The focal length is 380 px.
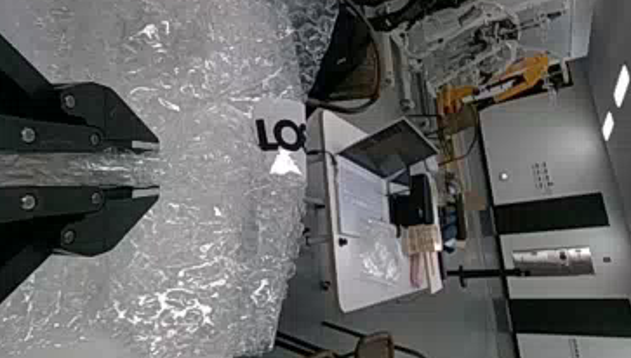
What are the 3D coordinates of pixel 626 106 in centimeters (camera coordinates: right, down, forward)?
(510.4, -118.8, 618.2)

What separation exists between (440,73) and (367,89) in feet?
13.378

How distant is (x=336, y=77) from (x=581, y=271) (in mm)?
9320

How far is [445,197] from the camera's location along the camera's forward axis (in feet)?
16.839

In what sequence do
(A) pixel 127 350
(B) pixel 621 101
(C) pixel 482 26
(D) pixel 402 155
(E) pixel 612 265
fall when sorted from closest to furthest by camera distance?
(A) pixel 127 350, (D) pixel 402 155, (C) pixel 482 26, (B) pixel 621 101, (E) pixel 612 265

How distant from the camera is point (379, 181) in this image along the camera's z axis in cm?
138.2

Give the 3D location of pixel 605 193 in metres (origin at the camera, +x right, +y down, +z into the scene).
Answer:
(6.304, 0.317, 8.239)

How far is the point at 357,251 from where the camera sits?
114.0 centimetres

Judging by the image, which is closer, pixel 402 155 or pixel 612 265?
pixel 402 155

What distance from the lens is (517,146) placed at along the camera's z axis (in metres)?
9.328

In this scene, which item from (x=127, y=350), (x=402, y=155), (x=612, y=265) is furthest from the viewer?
(x=612, y=265)

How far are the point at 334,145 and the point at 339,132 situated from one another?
0.230ft

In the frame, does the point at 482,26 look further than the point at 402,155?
Yes

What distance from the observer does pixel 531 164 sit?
29.969ft

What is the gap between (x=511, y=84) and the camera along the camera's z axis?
574.1cm

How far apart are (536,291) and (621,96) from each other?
4.676m

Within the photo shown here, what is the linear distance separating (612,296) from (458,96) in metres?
5.703

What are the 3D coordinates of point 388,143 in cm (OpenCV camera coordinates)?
(22.4, -11.1, 116.4)

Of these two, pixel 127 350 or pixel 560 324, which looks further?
pixel 560 324

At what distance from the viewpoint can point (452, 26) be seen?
179.32 inches

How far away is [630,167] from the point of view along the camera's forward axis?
688.4 centimetres

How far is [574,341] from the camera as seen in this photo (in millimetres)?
8202

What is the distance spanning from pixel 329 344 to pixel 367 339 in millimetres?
660
